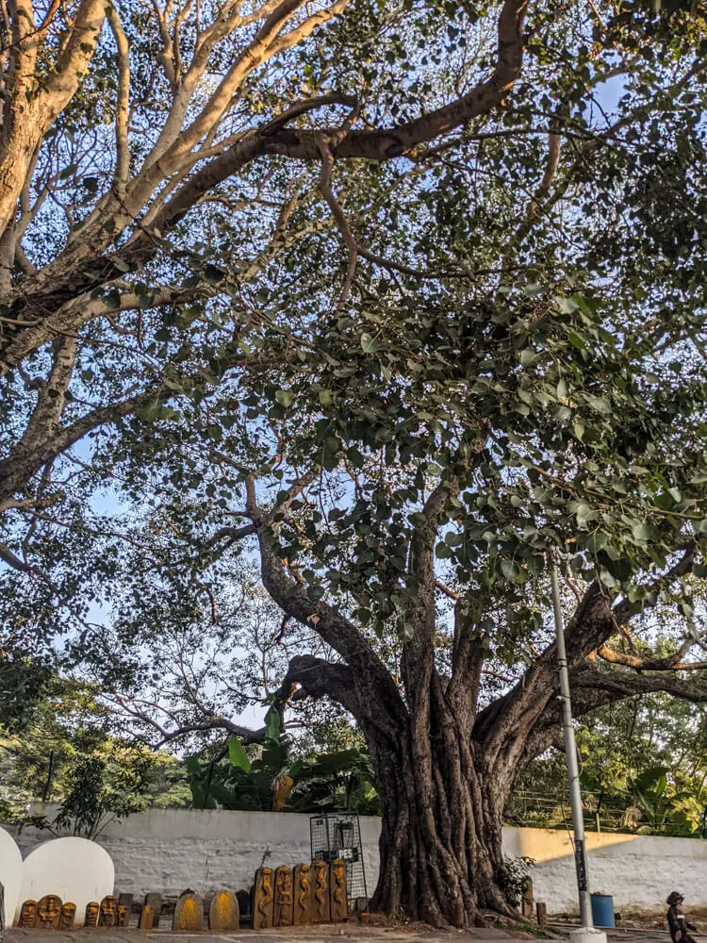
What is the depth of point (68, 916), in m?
7.516
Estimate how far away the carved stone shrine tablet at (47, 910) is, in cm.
749.0
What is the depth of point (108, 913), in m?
7.809
